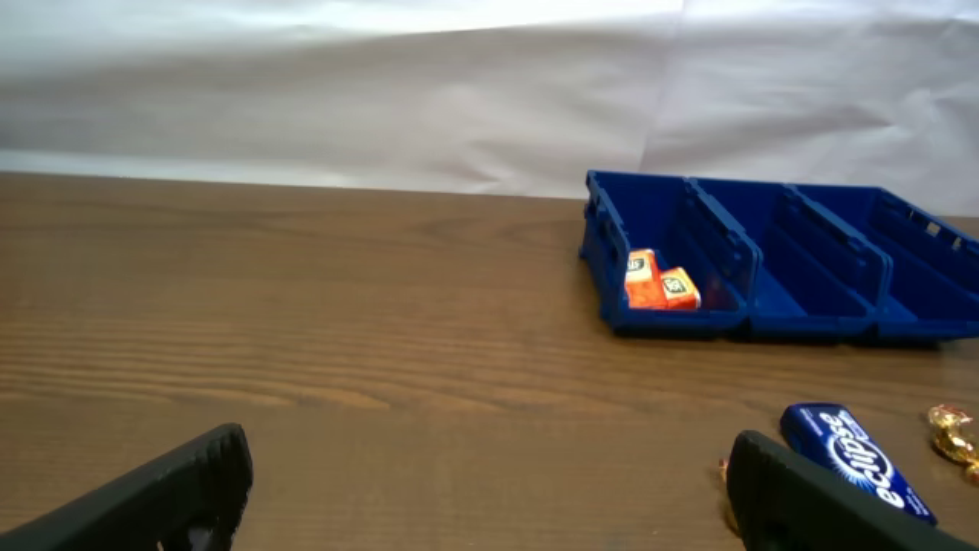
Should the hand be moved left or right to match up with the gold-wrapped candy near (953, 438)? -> right
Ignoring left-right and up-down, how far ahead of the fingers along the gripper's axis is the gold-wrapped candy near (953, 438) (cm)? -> 17.8
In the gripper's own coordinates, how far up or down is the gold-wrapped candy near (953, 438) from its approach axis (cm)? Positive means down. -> 15.3
